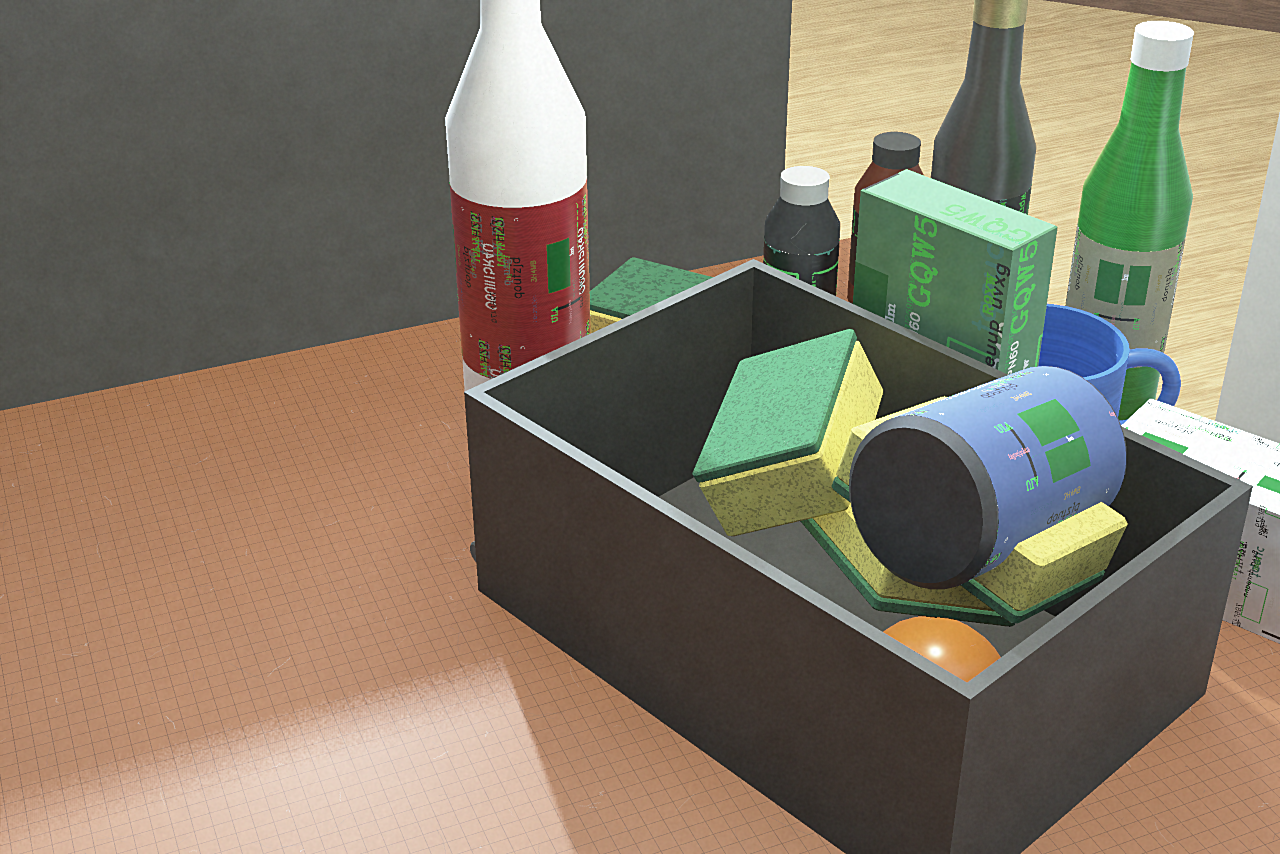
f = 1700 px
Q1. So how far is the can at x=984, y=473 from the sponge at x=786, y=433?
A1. 4.9 inches

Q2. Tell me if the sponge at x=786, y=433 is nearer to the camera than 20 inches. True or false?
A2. false

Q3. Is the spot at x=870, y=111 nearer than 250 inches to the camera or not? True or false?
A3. true

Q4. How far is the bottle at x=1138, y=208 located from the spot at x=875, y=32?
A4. 102.9 inches

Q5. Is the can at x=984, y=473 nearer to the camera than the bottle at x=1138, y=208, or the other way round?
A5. the can

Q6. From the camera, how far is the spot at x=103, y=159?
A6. 48.1 inches

